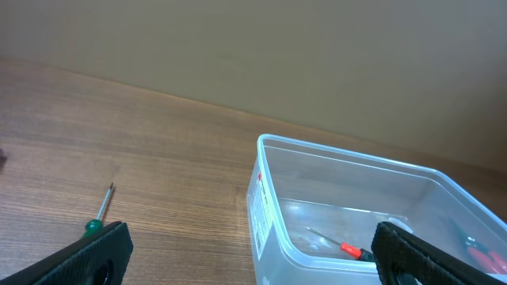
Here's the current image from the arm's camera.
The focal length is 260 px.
Panning which way, left or right, would bring the red-handled screwdriver at (x=360, y=253) through the centre of the view before it exits?
=> Right.
For someone facing the camera, would it be right to tell them the red-handled screwdriver at (x=360, y=253) is on their left compared to the green screwdriver at (x=92, y=225)?
=> Yes.
If grasping right here misses the green screwdriver at (x=92, y=225), should the retry be further to the left or right in the camera view?
=> Left.
